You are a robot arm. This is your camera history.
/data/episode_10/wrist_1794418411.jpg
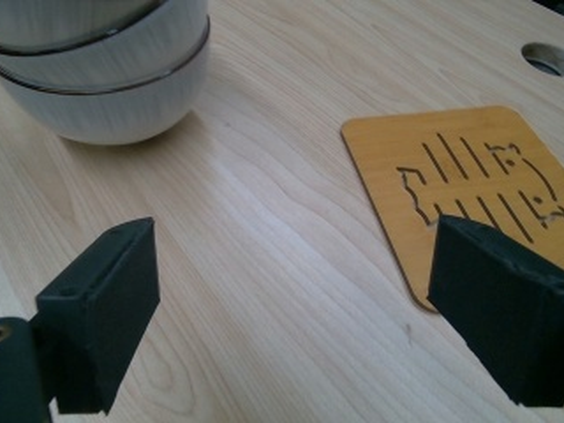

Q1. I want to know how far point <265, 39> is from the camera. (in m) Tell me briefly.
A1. About 0.313 metres from the camera.

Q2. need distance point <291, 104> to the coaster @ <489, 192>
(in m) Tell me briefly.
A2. I'd say 0.141 metres.

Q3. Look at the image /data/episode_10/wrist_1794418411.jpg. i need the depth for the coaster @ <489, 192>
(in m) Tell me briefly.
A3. Its depth is about 0.244 metres.

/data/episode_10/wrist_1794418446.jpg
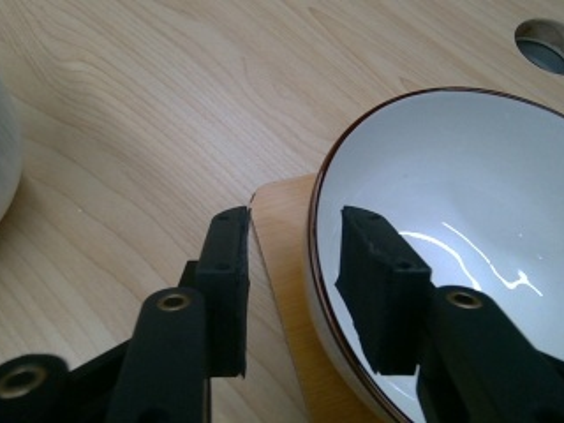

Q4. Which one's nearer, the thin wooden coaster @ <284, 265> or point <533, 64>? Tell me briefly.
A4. The thin wooden coaster @ <284, 265>.

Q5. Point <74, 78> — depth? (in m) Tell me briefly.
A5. 0.201 metres, roughly.

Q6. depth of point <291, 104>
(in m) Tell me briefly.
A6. That's 0.210 metres.

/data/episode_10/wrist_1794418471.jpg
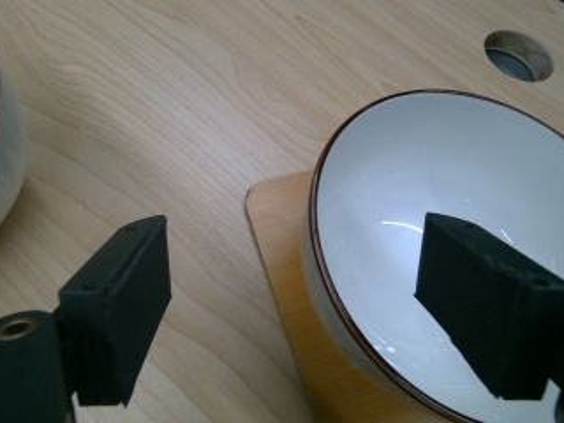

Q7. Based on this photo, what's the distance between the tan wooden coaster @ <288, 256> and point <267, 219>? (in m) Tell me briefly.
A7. 0.021 metres

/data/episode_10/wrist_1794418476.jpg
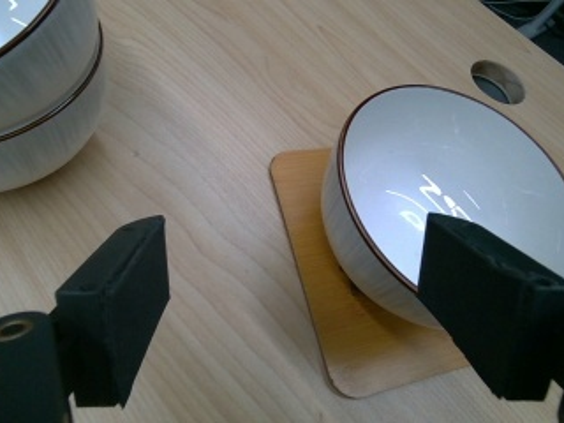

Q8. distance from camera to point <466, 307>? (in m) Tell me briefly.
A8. Close to 0.083 metres.

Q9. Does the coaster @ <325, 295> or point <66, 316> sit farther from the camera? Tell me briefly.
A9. Probably the coaster @ <325, 295>.

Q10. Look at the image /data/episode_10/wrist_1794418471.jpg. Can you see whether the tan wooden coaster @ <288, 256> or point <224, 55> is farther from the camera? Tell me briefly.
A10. Point <224, 55>, it's more distant.

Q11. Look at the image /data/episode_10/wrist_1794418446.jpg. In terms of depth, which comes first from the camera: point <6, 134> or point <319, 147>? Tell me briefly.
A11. I'd say point <6, 134>.

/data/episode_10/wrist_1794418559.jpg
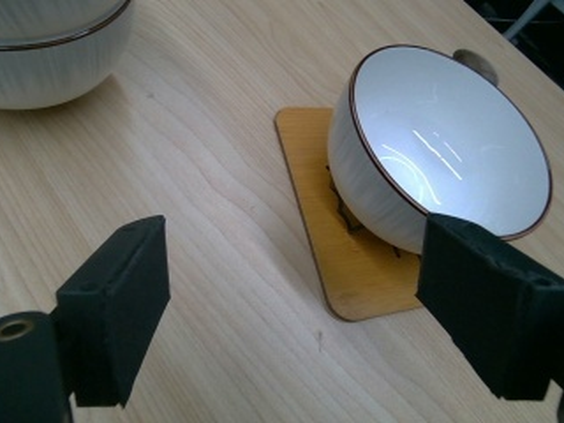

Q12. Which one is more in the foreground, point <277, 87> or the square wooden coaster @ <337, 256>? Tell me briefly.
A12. The square wooden coaster @ <337, 256>, by the look of it.

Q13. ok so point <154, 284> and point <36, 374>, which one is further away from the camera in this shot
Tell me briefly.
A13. point <154, 284>

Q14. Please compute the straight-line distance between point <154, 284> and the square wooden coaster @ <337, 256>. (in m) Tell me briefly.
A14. They're about 0.139 metres apart.

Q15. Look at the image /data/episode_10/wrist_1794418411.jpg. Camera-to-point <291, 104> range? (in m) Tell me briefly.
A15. Roughly 0.272 metres from the viewpoint.

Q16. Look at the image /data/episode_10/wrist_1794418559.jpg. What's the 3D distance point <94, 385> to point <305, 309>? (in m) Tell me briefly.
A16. It's about 0.137 metres.

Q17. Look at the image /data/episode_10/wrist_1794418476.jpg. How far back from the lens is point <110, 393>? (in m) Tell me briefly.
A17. It's about 0.067 metres away.

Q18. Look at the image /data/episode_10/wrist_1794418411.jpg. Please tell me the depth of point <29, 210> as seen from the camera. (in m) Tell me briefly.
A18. Roughly 0.200 metres from the viewpoint.

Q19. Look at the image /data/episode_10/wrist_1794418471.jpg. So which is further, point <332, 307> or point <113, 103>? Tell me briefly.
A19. It's point <113, 103>.

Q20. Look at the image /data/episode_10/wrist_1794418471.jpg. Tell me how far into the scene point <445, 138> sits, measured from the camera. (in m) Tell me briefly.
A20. It's roughly 0.163 metres from the lens.

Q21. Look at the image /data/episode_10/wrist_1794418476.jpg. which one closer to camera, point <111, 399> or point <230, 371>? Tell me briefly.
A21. Point <111, 399> sits closer.

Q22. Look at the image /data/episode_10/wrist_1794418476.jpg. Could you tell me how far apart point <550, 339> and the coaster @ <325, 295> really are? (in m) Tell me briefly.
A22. About 0.131 metres apart.

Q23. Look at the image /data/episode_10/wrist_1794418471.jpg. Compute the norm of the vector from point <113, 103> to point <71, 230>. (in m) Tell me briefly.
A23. It's about 0.076 metres.

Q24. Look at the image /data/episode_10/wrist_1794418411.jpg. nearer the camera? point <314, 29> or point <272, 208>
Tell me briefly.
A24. Point <272, 208>, by the look of it.

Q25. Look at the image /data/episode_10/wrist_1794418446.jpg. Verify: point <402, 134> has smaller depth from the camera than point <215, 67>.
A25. Yes

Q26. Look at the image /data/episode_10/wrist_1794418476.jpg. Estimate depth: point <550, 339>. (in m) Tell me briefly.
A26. The camera is 0.070 metres from point <550, 339>.

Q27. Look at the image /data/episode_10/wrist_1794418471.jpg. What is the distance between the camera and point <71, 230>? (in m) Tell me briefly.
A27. 0.171 metres from the camera.

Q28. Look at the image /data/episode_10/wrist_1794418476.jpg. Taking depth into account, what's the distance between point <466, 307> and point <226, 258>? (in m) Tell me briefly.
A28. It's about 0.132 metres.

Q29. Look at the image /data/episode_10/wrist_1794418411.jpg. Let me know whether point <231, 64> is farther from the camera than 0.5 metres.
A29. No

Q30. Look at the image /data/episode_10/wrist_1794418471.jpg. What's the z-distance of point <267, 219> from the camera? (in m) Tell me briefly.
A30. I'd say 0.186 metres.

